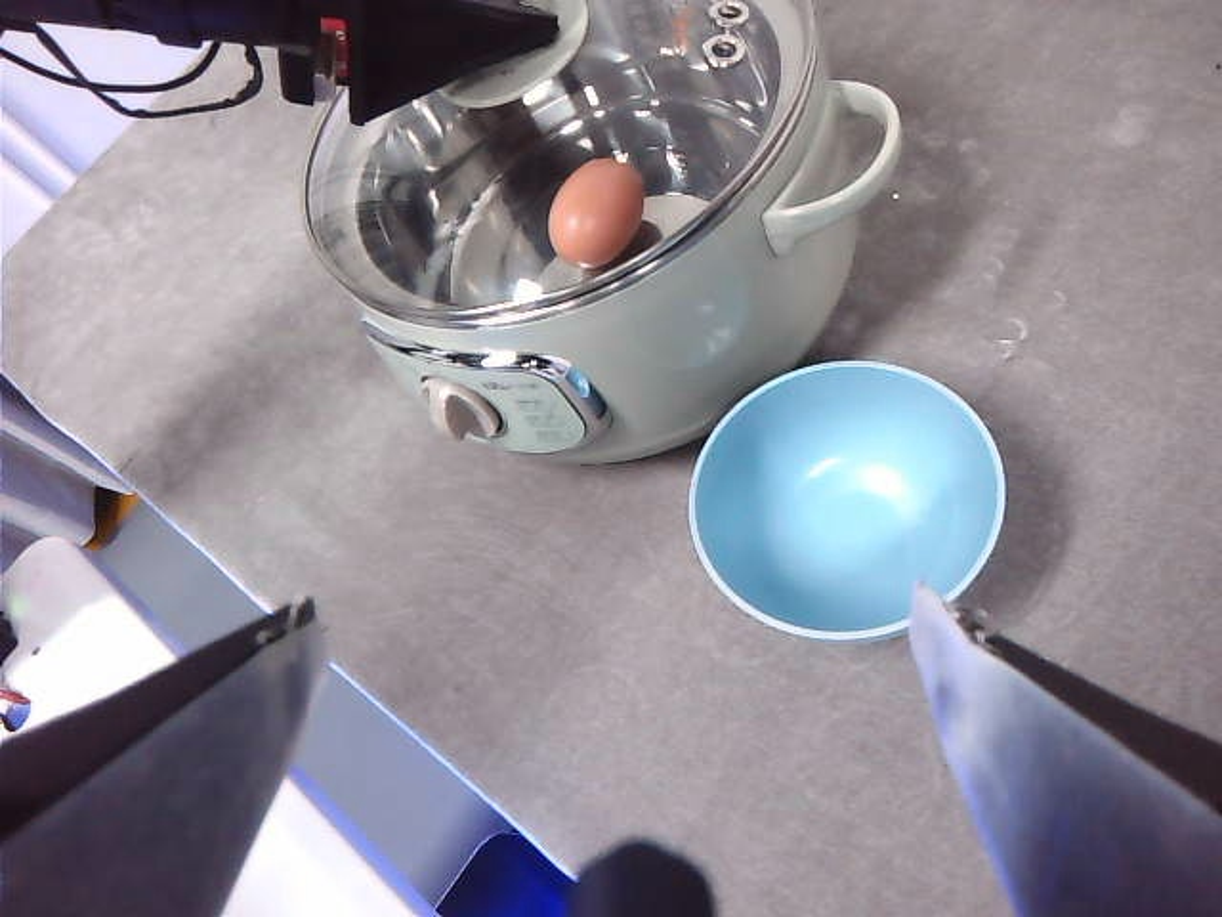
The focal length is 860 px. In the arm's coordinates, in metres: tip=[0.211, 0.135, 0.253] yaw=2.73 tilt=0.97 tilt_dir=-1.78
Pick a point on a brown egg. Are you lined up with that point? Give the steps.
Brown egg: at (600, 199)
Going straight down, the gripper lands at: (801, 857)
Gap right in the image ≈ -0.057 m
Gap up in the image ≈ 0.277 m
Image right, in the arm's axes = (cos(yaw), sin(yaw)) = (cos(2.73), sin(2.73)) = (-0.916, 0.400)
Image up, in the arm's axes = (-sin(yaw), cos(yaw)) = (-0.400, -0.916)
Move = gap right · image right + gap up · image up = -0.057 · (-0.916, 0.400) + 0.277 · (-0.400, -0.916) = (-0.059, -0.277) m
New position = tip + move = (0.211, 0.135) + (-0.059, -0.277) = (0.152, -0.142) m
Length of the move = √((-0.059)² + (-0.277)²) = 0.283 m
Lined up (within 0.02 m)? 0.283 ≥ 0.02, so no
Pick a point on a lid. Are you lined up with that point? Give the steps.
Lid: at (430, 195)
Going straight down, the gripper lands at: (801, 857)
Gap right in the image ≈ -0.153 m
Gap up in the image ≈ 0.313 m
Image right, in the arm's axes = (cos(yaw), sin(yaw)) = (cos(2.73), sin(2.73)) = (-0.916, 0.400)
Image up, in the arm's axes = (-sin(yaw), cos(yaw)) = (-0.400, -0.916)
Move = gap right · image right + gap up · image up = -0.153 · (-0.916, 0.400) + 0.313 · (-0.400, -0.916) = (0.015, -0.348) m
New position = tip + move = (0.211, 0.135) + (0.015, -0.348) = (0.226, -0.213) m
Length of the move = √(0.015² + (-0.348)²) = 0.348 m
Lined up (within 0.02 m)? 0.348 ≥ 0.02, so no
